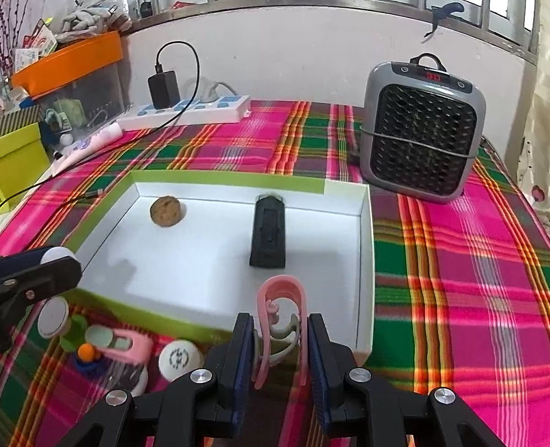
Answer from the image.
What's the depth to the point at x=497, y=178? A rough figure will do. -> 0.31 meters.
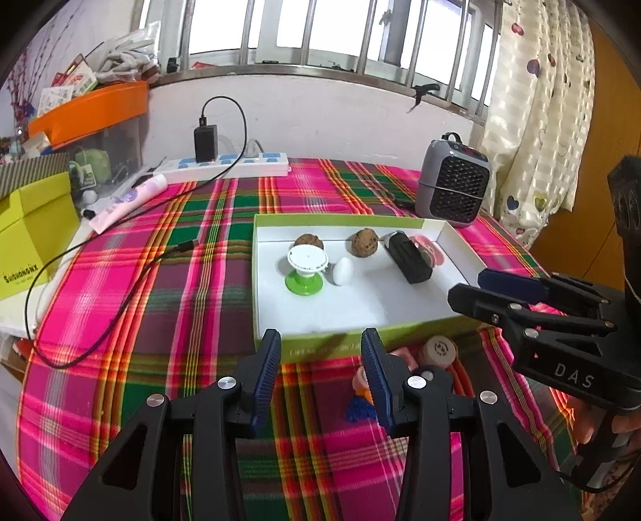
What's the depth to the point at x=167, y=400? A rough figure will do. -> 0.06 meters.
